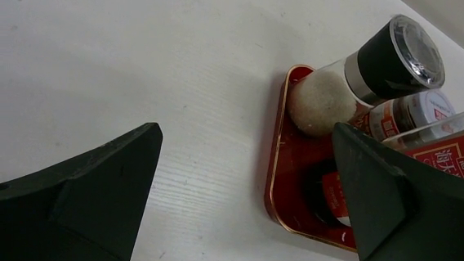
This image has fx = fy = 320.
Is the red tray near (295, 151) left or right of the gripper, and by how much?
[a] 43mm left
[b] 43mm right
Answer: b
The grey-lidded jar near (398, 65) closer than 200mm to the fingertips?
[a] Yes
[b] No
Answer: a
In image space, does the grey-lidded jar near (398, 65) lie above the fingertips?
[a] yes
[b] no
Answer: a
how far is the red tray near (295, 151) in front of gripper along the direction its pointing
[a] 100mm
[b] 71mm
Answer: b
